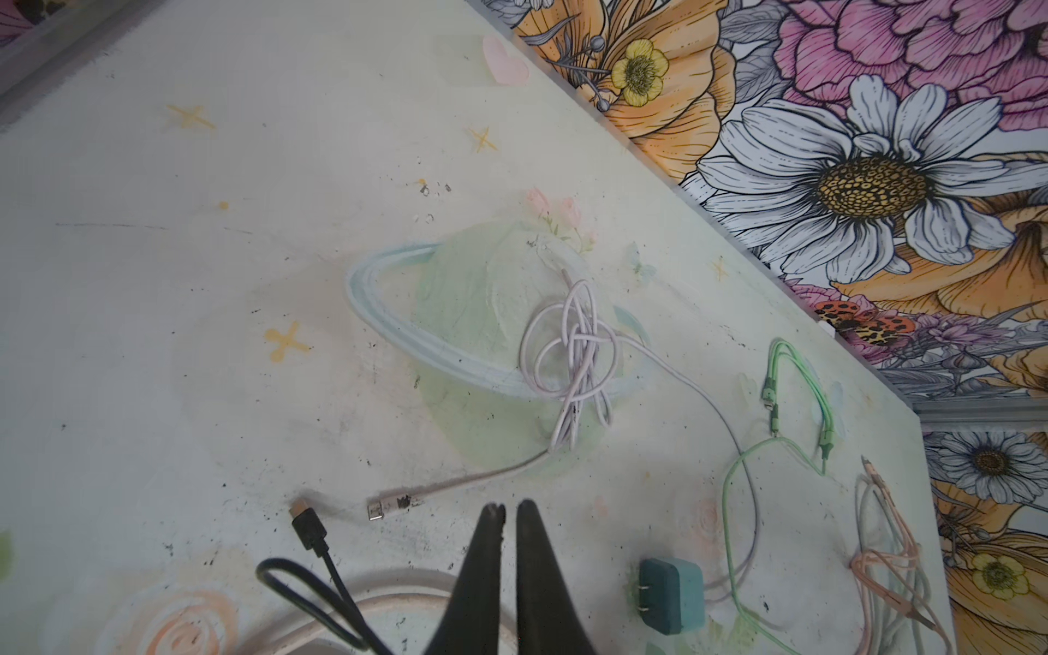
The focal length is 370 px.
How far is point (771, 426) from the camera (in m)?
0.433
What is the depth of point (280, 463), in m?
0.198
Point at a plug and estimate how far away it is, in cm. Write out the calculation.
Pixel: (671, 608)
Edges: (639, 596), (703, 596)
Size in the image = 703 - 639 = 64 px
Real size ≈ 5.0 cm
Distance = focal length * real size / size in the image = 370 * 5.0 / 64 = 28.9 cm
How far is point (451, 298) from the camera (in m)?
0.270
